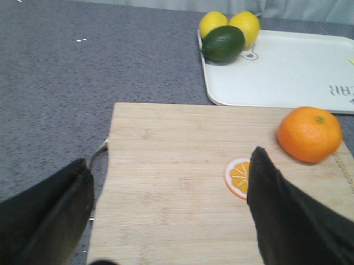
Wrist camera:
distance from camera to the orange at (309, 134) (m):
0.331
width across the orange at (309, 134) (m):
0.072
